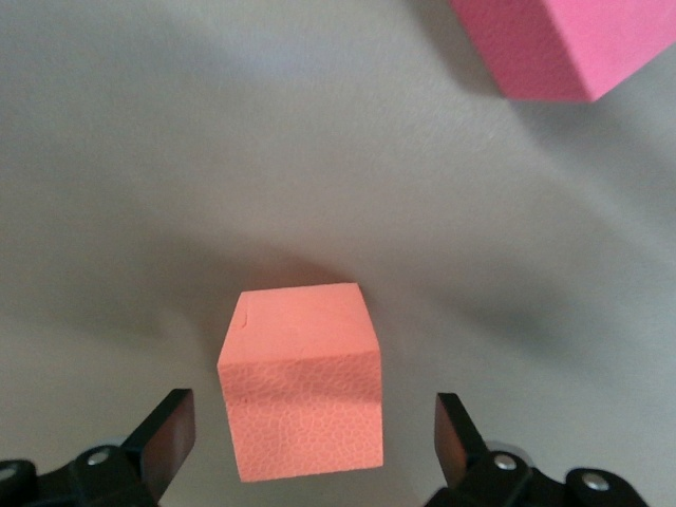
Question: If the image is revealed gradually from the bottom up, which of the red block located at [547, 50] or the orange block located at [299, 361] appears first?
Answer: the orange block

Question: If the robot grabbed the orange block located at [299, 361] when it meant to grab the red block located at [547, 50], did it err to the right or left?
Answer: left

Question: When a scanner sweeps this picture from top to bottom, does it reach the orange block located at [299, 361] later than the red block located at [547, 50]?
Answer: yes

